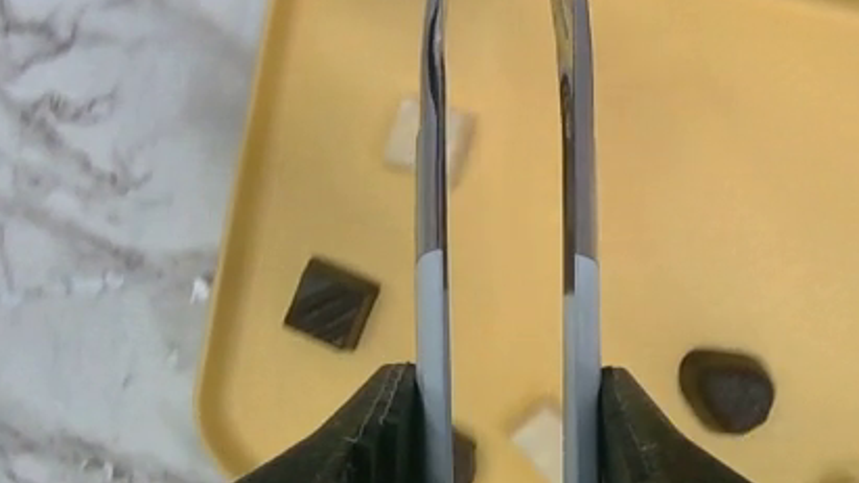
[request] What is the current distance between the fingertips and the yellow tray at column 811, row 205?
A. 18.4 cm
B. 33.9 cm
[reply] A.
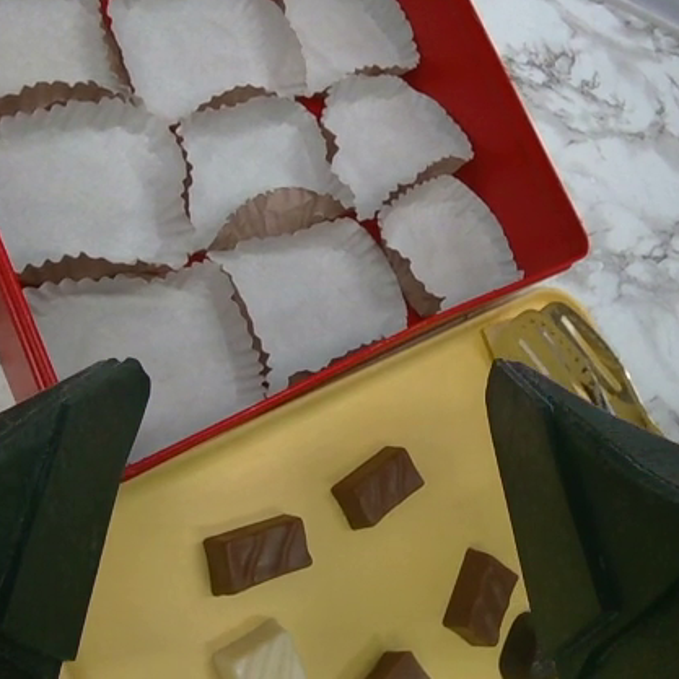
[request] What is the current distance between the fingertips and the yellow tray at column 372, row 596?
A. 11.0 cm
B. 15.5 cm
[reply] B.
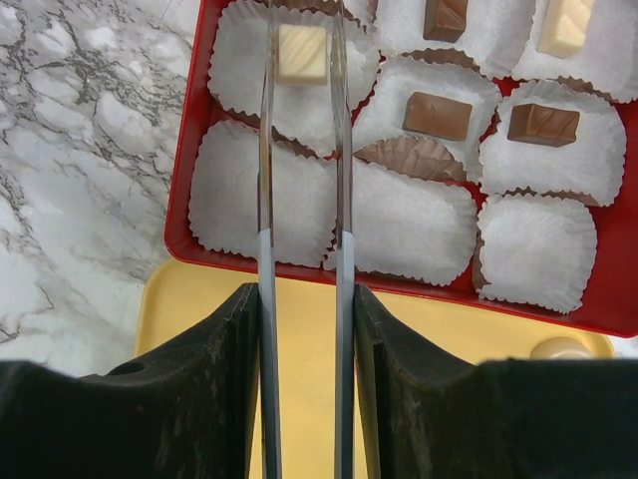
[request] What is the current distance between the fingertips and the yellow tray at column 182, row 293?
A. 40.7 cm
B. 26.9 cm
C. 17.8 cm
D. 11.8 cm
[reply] D.
